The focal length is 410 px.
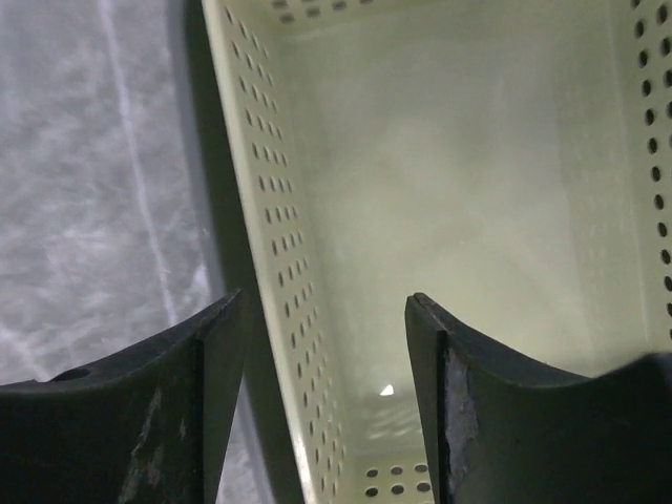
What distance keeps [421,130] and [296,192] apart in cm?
8.4

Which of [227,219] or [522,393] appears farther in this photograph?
[227,219]

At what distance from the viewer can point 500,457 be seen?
0.225ft

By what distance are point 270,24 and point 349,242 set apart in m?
0.138

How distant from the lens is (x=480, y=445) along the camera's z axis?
0.077 meters

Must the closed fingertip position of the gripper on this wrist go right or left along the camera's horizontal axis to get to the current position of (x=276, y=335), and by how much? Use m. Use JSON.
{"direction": "left", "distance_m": 0.026}

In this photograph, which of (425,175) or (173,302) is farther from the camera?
(173,302)

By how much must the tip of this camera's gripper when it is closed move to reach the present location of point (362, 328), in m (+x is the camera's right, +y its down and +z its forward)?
(0.015, 0.034, 0.116)

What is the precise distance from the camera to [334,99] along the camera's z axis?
0.250 metres

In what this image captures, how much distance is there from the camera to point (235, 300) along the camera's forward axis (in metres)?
0.128

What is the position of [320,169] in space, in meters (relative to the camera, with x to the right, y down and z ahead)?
(-0.014, -0.049, 0.256)

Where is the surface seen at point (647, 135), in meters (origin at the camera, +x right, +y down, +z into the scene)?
(0.174, -0.065, 0.234)

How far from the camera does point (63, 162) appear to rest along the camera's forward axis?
0.270 metres

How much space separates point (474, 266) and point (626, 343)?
10.5 cm

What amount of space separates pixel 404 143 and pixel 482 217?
6.5 centimetres

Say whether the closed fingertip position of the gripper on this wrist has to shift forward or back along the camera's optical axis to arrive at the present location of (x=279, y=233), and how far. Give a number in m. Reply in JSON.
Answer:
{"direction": "forward", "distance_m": 0.052}

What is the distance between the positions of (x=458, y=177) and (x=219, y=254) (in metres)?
0.158

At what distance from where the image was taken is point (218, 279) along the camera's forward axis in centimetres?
27.0

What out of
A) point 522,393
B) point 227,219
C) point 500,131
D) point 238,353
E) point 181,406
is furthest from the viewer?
point 227,219

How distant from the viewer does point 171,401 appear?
7.6 cm

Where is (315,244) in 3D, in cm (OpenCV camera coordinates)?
(-1.8, -0.3, 26.2)

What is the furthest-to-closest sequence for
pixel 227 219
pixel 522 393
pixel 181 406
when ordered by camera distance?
1. pixel 227 219
2. pixel 181 406
3. pixel 522 393

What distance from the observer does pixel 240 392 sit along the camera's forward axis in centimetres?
27.8

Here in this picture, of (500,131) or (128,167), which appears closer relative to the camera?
(500,131)

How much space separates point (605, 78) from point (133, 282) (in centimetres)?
31.9

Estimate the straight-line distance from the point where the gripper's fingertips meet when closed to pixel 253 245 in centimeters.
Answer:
4.9

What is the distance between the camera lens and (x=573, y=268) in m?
0.249
